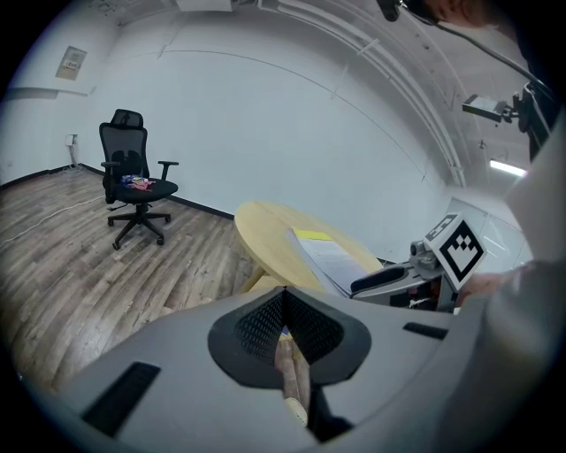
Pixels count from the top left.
| point x=231, y=130 distance from lens | 1.4 m |
| point x=376, y=235 camera depth | 2.3 m |
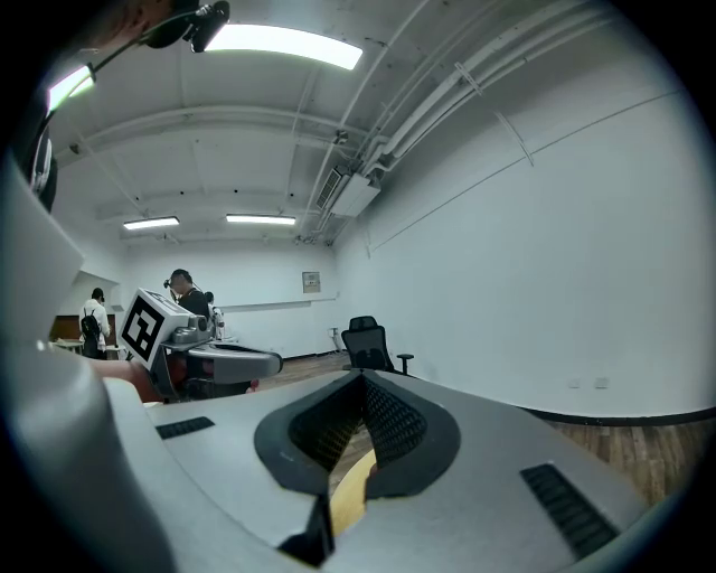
| point x=332, y=360 distance from lens | 3.7 m |
| point x=288, y=146 camera depth | 1.9 m |
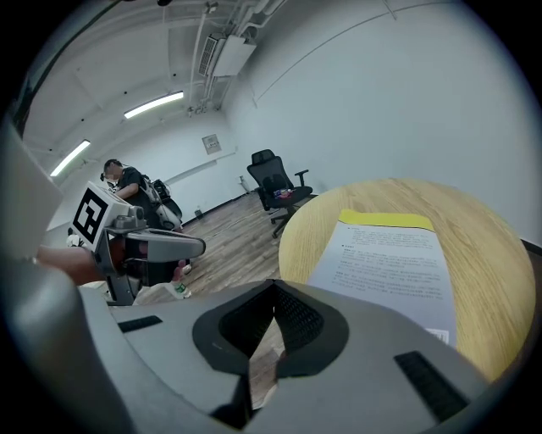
| point x=268, y=117 distance from lens | 2.0 m |
| point x=366, y=295 camera depth | 0.1 m |
